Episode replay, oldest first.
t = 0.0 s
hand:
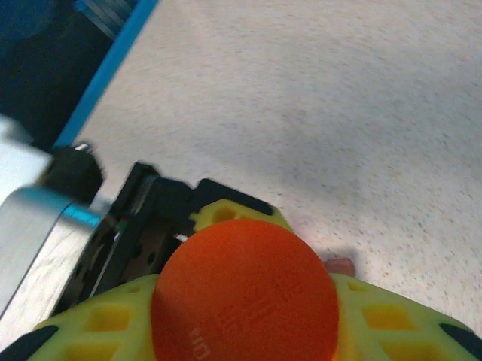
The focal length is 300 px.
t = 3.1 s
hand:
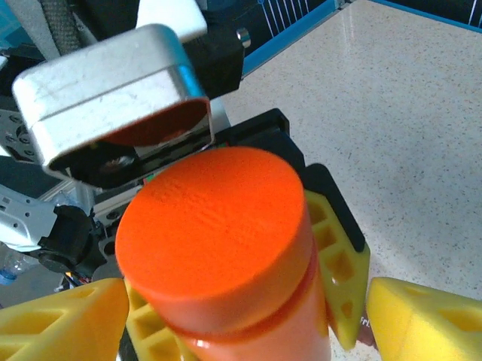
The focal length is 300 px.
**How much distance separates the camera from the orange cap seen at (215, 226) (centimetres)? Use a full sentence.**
The camera is separated from the orange cap seen at (215, 226) by 6.8 centimeters.

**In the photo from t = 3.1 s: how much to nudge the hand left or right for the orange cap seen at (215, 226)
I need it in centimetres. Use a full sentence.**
Seen from the wrist camera, the orange cap seen at (215, 226) is offset from the fingertips by 0.8 centimeters left.

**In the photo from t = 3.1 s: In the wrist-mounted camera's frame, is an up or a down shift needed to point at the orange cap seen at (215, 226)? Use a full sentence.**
In the camera picture, the vertical way to aim at the orange cap seen at (215, 226) is up.

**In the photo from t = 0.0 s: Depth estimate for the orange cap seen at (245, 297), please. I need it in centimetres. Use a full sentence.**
The orange cap seen at (245, 297) sits 6.8 centimeters from the camera.

